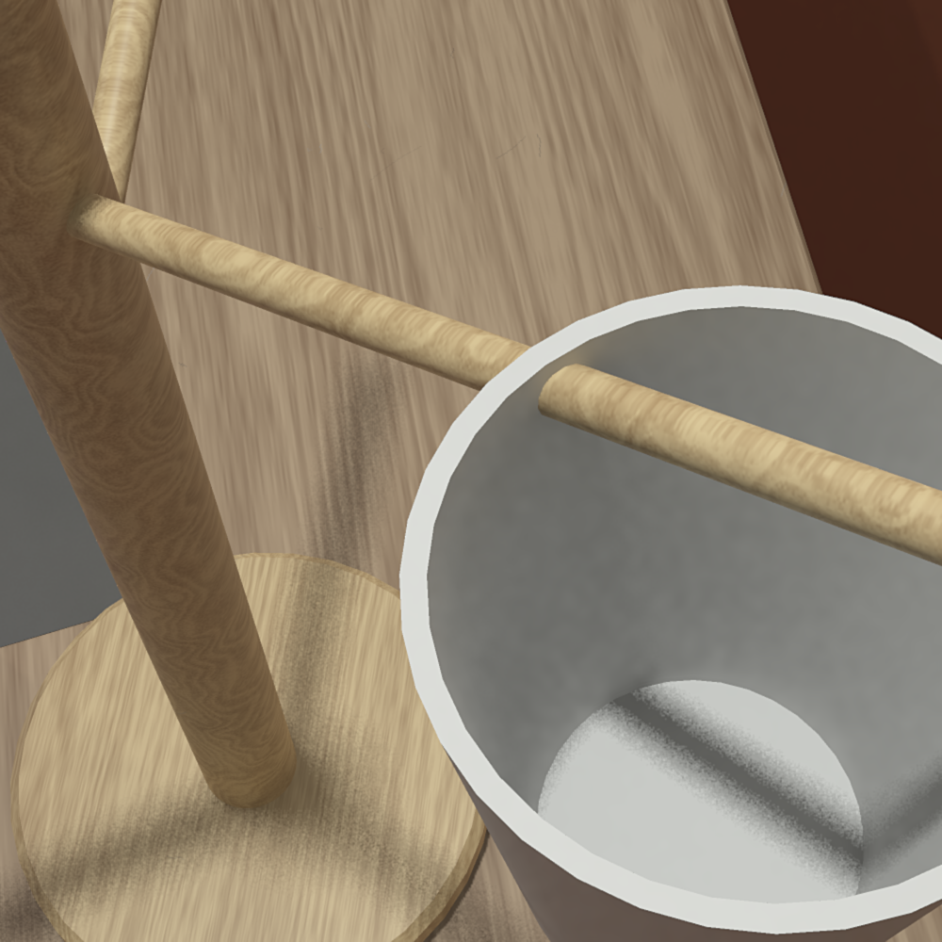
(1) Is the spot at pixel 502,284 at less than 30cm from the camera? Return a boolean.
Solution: false
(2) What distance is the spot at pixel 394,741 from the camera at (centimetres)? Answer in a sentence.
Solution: Judging by eye, the spot at pixel 394,741 is 50.1cm from the camera.
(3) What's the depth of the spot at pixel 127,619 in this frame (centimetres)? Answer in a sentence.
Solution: The estimated depth of the spot at pixel 127,619 from the camera is 52.2cm.
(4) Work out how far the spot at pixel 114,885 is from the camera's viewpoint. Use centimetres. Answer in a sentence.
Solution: The estimated depth of the spot at pixel 114,885 from the camera is 48.4cm.
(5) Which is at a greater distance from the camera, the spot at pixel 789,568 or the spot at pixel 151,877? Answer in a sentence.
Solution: Between the spot at pixel 789,568 and the spot at pixel 151,877, the more distant from the lens is the spot at pixel 151,877.
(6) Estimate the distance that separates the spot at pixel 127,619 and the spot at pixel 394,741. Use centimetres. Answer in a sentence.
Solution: A string stretched from the spot at pixel 127,619 to the spot at pixel 394,741 would measure 8.6cm.
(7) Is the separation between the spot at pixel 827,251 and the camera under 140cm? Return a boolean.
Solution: true
